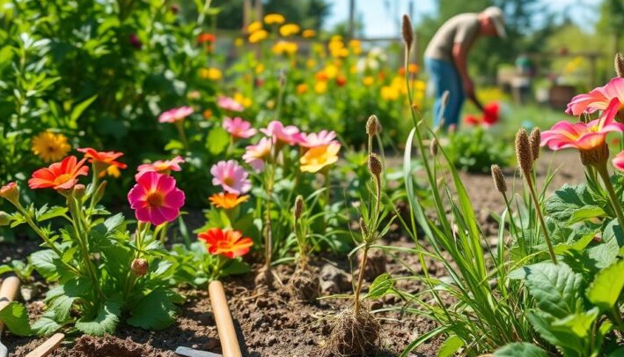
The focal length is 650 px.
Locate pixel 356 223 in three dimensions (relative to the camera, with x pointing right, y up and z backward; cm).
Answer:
(19, -20, -286)

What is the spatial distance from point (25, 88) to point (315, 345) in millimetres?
1653

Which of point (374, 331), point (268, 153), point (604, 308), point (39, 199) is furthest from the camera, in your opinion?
point (39, 199)

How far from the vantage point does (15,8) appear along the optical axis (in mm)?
2915

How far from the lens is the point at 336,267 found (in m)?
2.26

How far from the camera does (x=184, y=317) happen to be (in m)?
1.93

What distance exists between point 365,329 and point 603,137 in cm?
79

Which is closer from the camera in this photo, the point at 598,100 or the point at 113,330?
the point at 598,100

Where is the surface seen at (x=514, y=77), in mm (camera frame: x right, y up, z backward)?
(5901, 2948, -18811)

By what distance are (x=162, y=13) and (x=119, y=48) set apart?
1.34 feet

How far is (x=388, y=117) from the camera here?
18.1 ft

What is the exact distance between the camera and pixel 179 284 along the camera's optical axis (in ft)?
6.93

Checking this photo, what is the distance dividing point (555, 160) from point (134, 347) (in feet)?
15.2

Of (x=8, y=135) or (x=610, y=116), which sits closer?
(x=610, y=116)

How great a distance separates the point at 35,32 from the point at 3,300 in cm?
141

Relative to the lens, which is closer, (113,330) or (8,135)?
(113,330)

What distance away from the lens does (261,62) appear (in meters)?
6.47

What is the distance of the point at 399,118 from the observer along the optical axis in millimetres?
5645

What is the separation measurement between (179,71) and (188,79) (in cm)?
6

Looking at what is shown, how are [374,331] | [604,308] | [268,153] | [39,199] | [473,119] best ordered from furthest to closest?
[473,119] > [39,199] > [268,153] > [374,331] > [604,308]

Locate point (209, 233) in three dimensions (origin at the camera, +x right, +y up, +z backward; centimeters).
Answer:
(-31, -17, -199)

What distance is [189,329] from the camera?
6.06 feet

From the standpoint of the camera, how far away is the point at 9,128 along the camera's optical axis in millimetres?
2658
